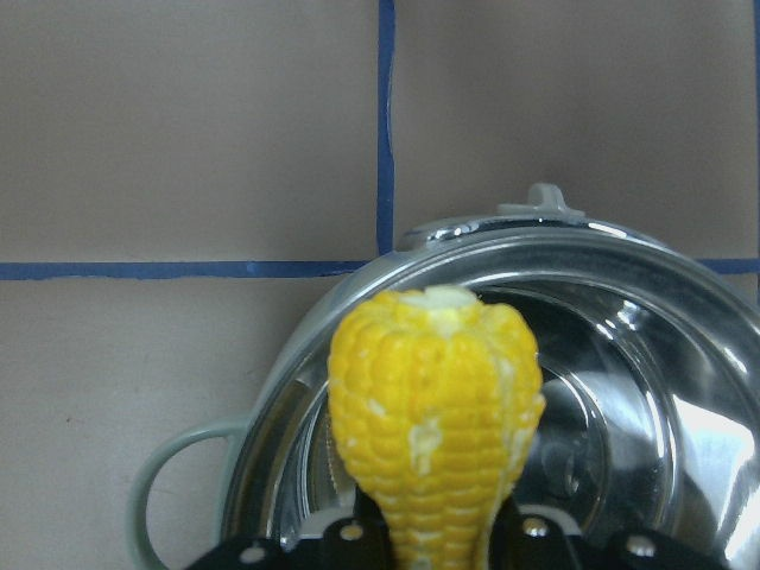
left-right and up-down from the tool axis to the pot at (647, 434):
right 11 centimeters / down 2 centimeters
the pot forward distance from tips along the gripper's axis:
10 centimeters
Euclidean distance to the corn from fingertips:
5 centimeters
